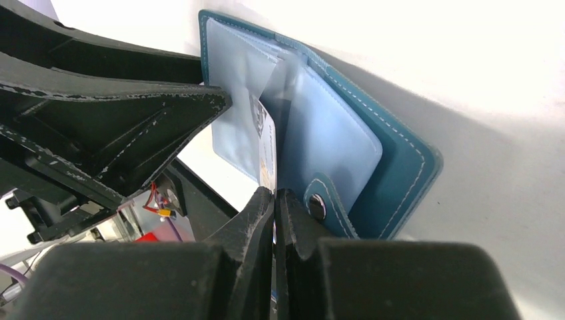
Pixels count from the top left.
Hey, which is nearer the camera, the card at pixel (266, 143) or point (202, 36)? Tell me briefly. The card at pixel (266, 143).
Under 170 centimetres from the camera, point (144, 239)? Yes
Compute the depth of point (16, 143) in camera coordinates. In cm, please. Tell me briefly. 11.7 centimetres, roughly.
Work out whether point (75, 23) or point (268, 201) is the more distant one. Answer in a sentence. That's point (75, 23).
